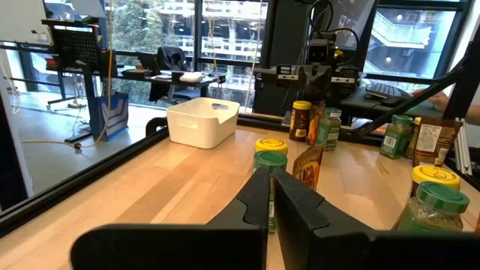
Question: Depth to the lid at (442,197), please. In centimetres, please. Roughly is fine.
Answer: 26 centimetres

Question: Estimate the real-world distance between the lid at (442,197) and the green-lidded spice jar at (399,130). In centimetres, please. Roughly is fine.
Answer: 39 centimetres

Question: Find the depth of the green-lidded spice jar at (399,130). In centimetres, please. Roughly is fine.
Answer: 60 centimetres

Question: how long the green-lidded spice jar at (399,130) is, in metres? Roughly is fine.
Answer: 0.11 metres

